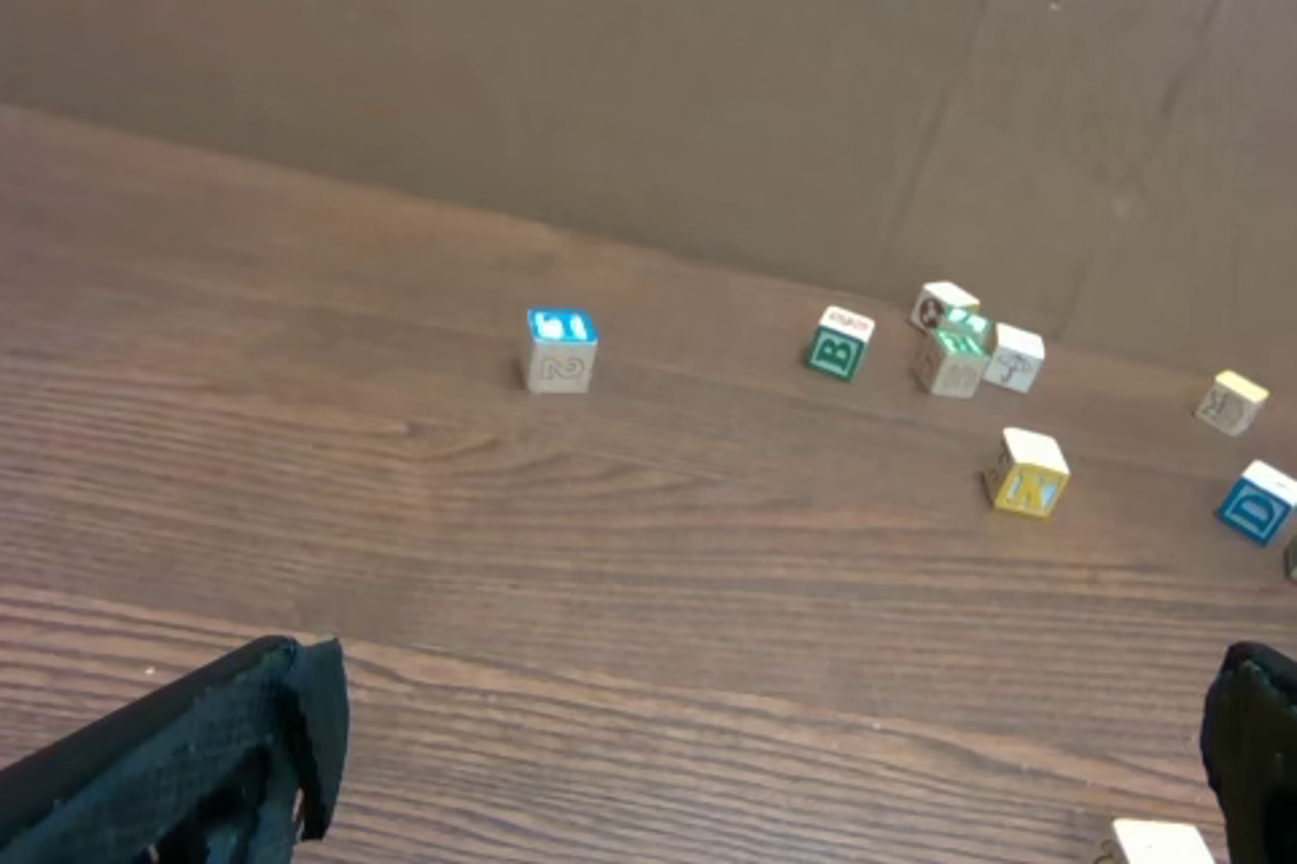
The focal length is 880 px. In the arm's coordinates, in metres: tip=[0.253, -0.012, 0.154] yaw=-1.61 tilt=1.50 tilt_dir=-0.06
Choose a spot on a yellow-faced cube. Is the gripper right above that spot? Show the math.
Yellow-faced cube: pixel (1026, 477)
Spot straight below the gripper: below the picture
Offset right in the picture ≈ 0.184 m
Offset up in the picture ≈ 0.288 m
Picture right, in the arm's axes = (cos(yaw), sin(yaw)) = (cos(-1.61), sin(-1.61)) = (-0.039, -0.999)
Picture up, in the arm's axes = (-sin(yaw), cos(yaw)) = (0.999, -0.039)
Move = offset right × picture right + offset up × picture up = 0.184 × (-0.039, -0.999) + 0.288 × (0.999, -0.039) = (0.281, -0.195) m
New position = tip + move = (0.253, -0.012) + (0.281, -0.195) = (0.534, -0.207) m
Length of the move = √(0.281² + (-0.195)²) = 0.342 m
Lined up (within 0.02 m)? 0.342 ≥ 0.02, so no
